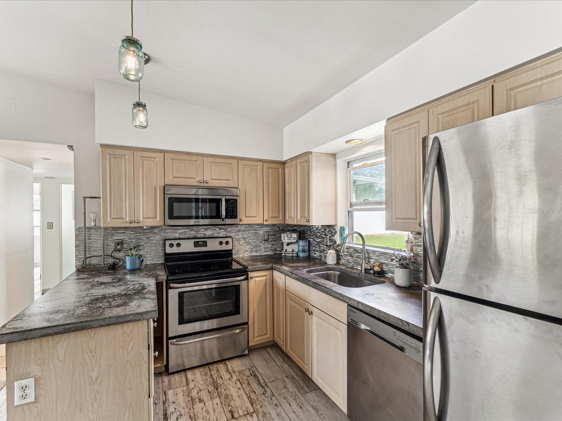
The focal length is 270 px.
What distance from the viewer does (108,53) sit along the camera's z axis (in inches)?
80.7

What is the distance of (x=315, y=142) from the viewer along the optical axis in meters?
2.67

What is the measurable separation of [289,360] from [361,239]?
4.55ft

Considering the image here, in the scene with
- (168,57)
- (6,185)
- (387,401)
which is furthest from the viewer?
(6,185)

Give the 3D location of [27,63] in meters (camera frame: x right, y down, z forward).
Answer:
(-2.15, -1.24, 2.26)

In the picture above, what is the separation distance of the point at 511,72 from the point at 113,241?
332cm

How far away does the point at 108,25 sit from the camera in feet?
5.66

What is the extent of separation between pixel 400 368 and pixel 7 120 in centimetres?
370

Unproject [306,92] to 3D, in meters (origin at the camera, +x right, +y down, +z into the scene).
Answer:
(0.23, -1.04, 2.35)

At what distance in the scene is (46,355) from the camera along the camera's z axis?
1.27m

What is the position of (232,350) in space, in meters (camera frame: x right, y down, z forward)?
(-0.48, 1.39, 2.64)

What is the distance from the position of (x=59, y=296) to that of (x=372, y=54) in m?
2.59

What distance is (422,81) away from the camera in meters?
1.58

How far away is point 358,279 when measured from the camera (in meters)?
2.38

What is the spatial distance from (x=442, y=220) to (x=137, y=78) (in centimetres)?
136

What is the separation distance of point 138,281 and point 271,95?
1.97 metres

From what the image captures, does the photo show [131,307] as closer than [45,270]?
Yes

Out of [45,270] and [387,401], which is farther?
[45,270]

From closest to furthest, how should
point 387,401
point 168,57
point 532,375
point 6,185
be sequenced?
1. point 532,375
2. point 387,401
3. point 168,57
4. point 6,185

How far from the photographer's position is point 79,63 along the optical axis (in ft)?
7.24

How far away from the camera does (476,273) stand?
91 cm

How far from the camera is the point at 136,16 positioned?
1.60m
